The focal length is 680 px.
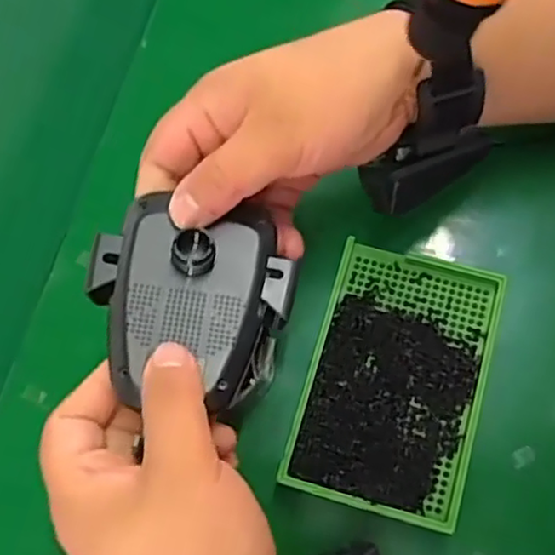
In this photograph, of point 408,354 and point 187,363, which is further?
point 408,354

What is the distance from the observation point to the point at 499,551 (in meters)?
0.345

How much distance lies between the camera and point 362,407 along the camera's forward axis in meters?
0.352

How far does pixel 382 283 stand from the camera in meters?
0.378

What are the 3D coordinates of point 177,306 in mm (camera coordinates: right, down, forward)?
(-43, 12, 294)

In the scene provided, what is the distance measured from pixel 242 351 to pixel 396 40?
15.2 centimetres

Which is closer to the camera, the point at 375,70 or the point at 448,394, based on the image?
the point at 375,70

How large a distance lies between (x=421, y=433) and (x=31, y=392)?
0.219 metres

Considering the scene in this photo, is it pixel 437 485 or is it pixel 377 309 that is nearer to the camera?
pixel 437 485

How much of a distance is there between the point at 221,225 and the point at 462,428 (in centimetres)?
16.3

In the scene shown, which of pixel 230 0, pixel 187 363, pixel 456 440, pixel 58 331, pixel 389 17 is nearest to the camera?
pixel 187 363

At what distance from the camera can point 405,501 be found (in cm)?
33.3

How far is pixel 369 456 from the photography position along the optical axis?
342mm

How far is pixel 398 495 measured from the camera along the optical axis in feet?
1.097

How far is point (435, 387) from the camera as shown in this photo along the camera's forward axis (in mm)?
350

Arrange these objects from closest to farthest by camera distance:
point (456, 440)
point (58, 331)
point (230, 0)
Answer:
1. point (456, 440)
2. point (58, 331)
3. point (230, 0)

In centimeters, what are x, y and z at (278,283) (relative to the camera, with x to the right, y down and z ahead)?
(0.1, 0.3, 30.5)

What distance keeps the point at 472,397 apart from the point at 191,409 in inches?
6.38

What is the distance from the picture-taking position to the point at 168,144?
0.318 meters

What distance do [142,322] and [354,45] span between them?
15.3 cm

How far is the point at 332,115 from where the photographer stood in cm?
28.7

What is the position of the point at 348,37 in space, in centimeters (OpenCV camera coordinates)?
(3.2, -10.8, 30.4)

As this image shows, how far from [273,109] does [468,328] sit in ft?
0.540
